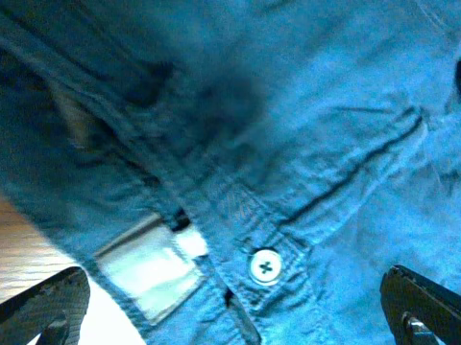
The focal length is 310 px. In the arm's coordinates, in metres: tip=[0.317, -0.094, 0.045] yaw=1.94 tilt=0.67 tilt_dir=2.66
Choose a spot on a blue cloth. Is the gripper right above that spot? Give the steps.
Blue cloth: pixel (323, 123)
Where the gripper would land: (172, 241)
Offset right in the picture ≈ 0.094 m
Offset up in the picture ≈ 0.061 m
Picture right, in the arm's axes = (cos(yaw), sin(yaw)) = (cos(1.94), sin(1.94)) = (-0.361, 0.933)
Picture up, in the arm's axes = (-sin(yaw), cos(yaw)) = (-0.933, -0.361)
Move = offset right × picture right + offset up × picture up = 0.094 × (-0.361, 0.933) + 0.061 × (-0.933, -0.361) = (-0.091, 0.066) m
Goal = tip + move = (0.317, -0.094) + (-0.091, 0.066) = (0.226, -0.028) m
Distance to move = √((-0.091)² + 0.066²) = 0.112 m
Lined up (within 0.02 m)? 0.112 ≥ 0.02, so no
